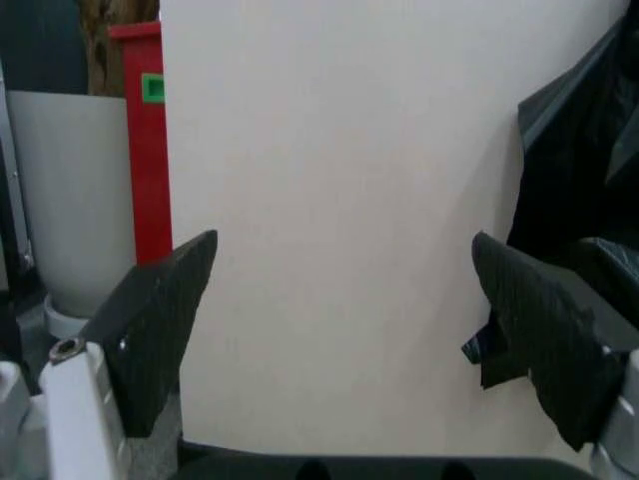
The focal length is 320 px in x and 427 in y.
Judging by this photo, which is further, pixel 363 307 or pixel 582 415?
pixel 363 307

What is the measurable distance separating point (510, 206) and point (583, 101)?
0.103 m

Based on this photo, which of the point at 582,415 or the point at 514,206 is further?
the point at 514,206

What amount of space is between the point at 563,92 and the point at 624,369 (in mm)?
345

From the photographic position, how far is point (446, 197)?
389 mm

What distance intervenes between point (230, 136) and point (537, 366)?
404 millimetres

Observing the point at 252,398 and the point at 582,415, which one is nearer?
the point at 582,415

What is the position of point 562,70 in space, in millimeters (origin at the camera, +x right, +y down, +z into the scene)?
(268, -143, 353)

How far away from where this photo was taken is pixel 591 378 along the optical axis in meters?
0.073

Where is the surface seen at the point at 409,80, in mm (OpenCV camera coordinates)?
(108, -145, 381)

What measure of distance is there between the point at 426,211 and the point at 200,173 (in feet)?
0.988

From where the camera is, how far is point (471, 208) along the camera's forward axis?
38.7 cm

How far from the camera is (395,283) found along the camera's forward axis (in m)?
0.411

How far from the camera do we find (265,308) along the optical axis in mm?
447

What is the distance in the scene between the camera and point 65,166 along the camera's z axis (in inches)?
22.07

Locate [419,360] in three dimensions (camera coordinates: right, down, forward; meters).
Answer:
(0.131, 0.113, 0.420)

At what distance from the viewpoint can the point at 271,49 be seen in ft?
1.326

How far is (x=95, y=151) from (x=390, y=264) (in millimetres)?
531

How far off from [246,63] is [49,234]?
45.3 centimetres

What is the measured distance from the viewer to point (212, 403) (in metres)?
0.481

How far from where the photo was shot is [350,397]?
0.443m
